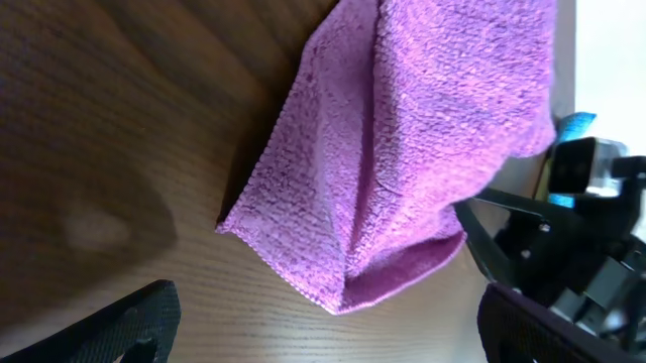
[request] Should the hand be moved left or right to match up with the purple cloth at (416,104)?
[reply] right
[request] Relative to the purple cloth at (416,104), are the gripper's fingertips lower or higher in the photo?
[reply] lower
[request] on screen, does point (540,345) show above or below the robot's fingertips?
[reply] below
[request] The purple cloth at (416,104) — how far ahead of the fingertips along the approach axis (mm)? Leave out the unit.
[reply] 84
